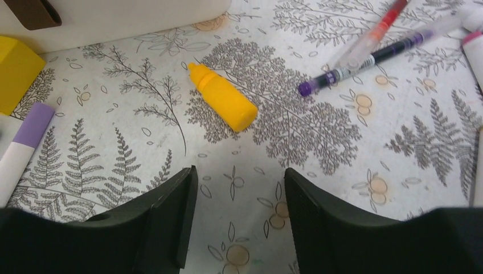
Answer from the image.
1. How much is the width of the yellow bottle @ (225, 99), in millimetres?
20
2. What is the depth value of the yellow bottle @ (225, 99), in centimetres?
15.8
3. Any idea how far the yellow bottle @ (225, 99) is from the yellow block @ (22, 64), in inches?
6.1
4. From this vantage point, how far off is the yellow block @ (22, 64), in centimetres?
17.7
